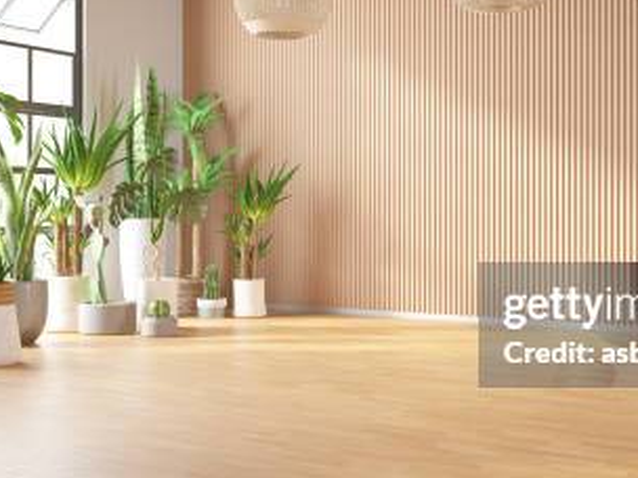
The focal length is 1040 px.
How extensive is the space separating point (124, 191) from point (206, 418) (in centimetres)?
455

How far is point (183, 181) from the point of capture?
9439mm

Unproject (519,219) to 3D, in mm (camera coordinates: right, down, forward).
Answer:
(1707, -170, 8754)

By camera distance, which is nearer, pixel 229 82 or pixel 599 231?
pixel 599 231

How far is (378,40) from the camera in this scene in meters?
9.39

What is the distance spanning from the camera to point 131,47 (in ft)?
32.4

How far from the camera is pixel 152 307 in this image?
8.12 m

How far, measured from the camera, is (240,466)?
3.86 meters

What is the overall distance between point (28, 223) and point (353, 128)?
11.0 ft

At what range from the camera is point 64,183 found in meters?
8.59

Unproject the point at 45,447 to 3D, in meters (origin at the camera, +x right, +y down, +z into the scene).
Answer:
(-1.09, 0.83, 4.21)

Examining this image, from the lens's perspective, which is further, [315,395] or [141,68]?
[141,68]

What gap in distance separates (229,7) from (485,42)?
9.07ft

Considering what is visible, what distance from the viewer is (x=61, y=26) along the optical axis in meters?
9.23

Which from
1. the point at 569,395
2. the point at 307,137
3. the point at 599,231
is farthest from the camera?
the point at 307,137

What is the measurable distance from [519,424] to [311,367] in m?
1.97

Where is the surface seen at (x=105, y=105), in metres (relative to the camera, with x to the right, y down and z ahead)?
(-1.96, -1.23, 9.60)

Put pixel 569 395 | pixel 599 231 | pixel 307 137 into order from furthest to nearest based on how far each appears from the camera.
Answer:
pixel 307 137 → pixel 599 231 → pixel 569 395

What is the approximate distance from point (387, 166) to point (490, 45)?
4.74ft

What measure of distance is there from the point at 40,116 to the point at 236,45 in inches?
84.8

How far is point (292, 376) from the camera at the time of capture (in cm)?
599

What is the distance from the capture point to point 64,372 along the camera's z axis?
20.5 ft
